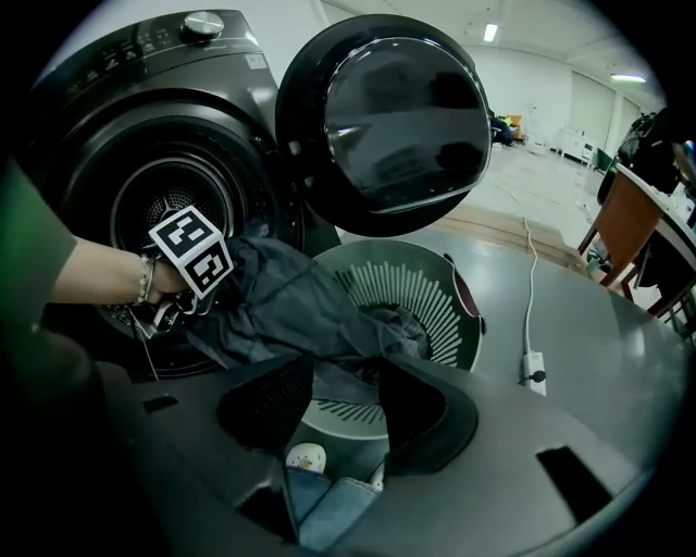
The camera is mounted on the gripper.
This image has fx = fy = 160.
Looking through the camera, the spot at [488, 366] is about 32.5 centimetres away.
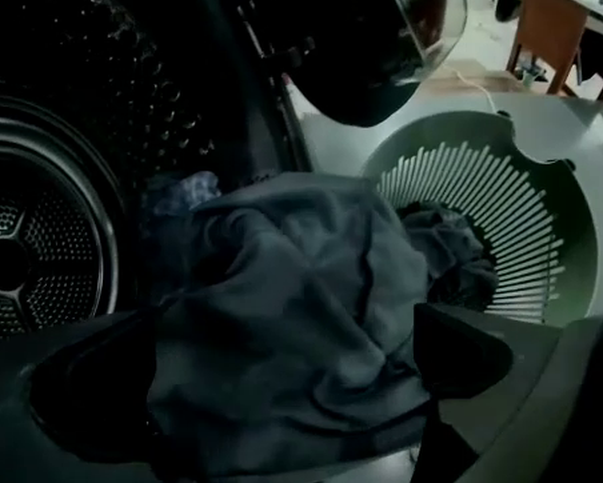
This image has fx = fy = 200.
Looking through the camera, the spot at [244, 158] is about 18.9 centimetres away.
